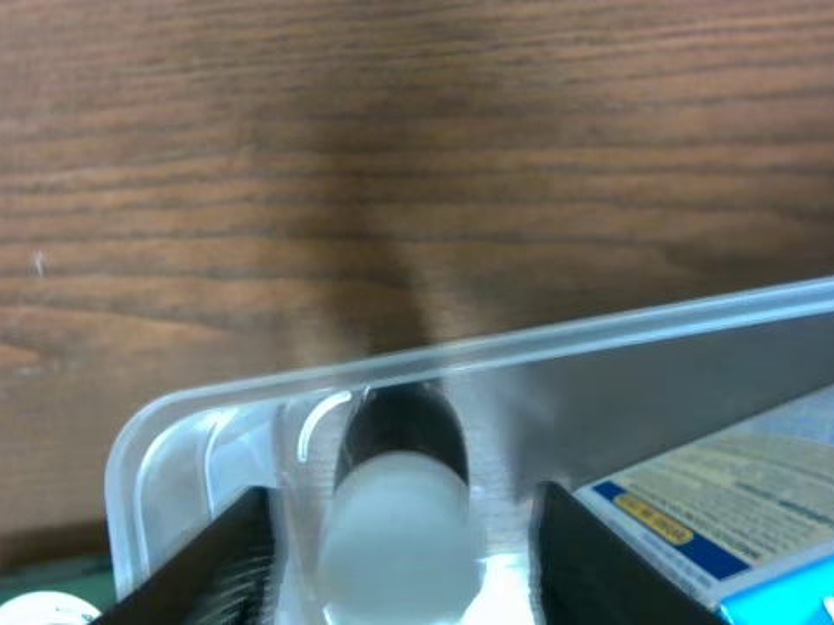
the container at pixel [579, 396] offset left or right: right 7.1 centimeters
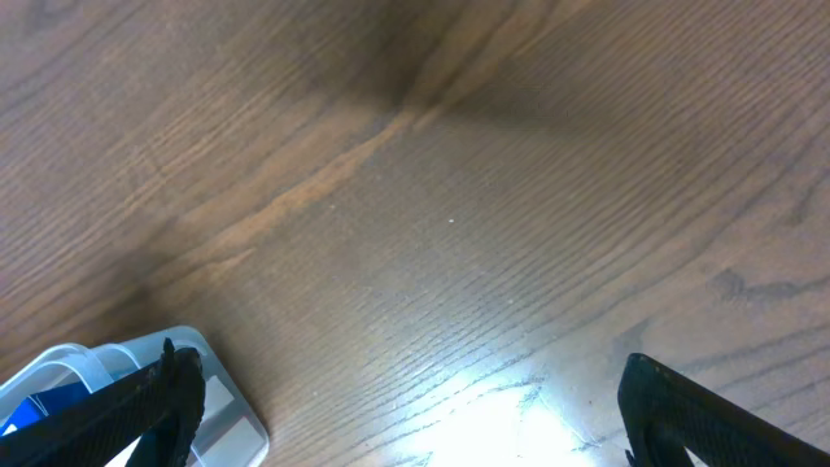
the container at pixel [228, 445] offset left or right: left 11.7 centimeters
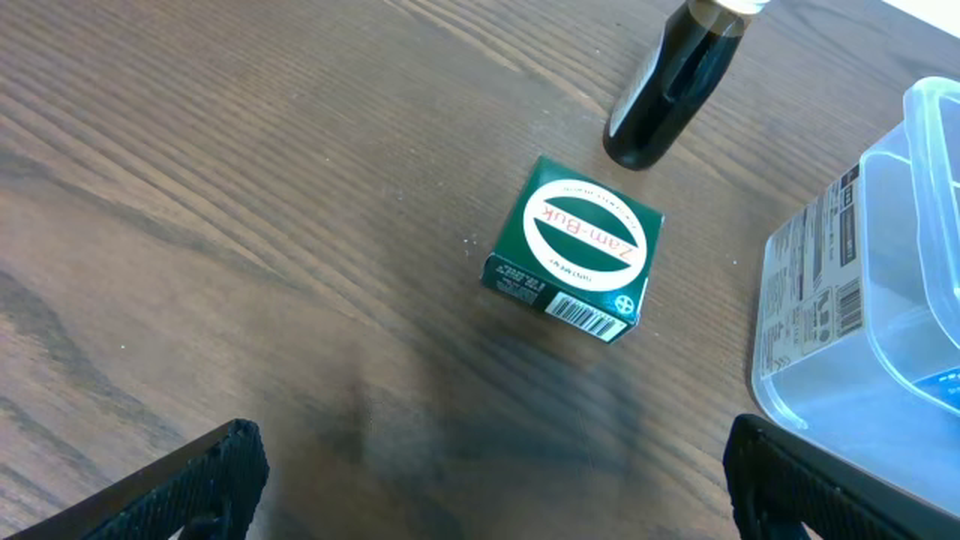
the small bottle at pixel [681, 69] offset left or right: right 8.9 centimeters
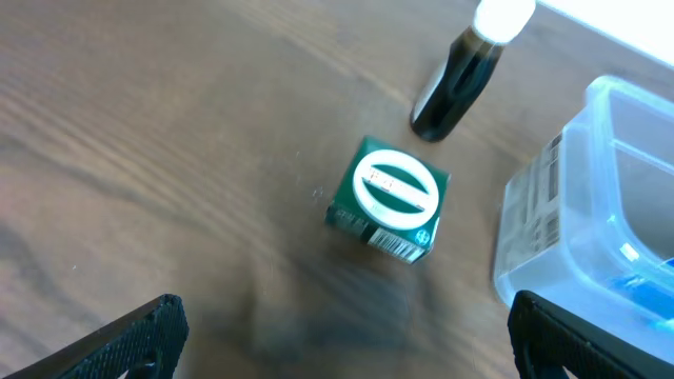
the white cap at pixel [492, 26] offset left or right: right 9.1 centimeters
